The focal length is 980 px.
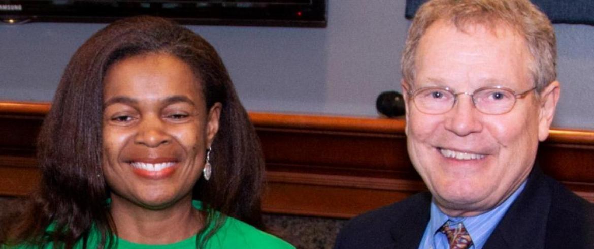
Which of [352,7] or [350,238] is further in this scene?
[352,7]

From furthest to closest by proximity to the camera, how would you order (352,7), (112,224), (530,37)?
1. (352,7)
2. (112,224)
3. (530,37)

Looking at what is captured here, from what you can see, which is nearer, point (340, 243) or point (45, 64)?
point (340, 243)

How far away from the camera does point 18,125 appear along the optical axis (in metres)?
3.27

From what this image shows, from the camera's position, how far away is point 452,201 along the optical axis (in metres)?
2.03

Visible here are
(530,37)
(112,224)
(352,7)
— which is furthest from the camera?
(352,7)

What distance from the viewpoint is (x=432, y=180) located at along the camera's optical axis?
208cm

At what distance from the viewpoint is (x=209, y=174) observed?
7.93 feet

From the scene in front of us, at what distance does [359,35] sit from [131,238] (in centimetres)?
107

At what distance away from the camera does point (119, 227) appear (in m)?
2.34

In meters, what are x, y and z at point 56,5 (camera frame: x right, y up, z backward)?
(-0.80, 0.39, -3.24)

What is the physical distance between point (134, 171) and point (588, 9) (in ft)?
4.59

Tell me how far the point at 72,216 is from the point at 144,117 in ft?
1.15

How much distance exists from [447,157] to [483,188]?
105 mm

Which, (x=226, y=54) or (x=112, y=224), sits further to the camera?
(x=226, y=54)

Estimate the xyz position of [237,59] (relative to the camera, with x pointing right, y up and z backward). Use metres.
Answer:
(-0.19, 0.21, -3.18)

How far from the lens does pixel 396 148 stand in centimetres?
296

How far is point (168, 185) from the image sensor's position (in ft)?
7.33

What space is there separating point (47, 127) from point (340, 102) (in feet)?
3.47

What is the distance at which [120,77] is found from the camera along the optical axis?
2215 mm

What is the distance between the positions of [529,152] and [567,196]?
6.4 inches

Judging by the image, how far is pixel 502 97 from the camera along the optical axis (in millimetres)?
1944

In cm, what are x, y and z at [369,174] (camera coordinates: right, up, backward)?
(23, -15, -304)
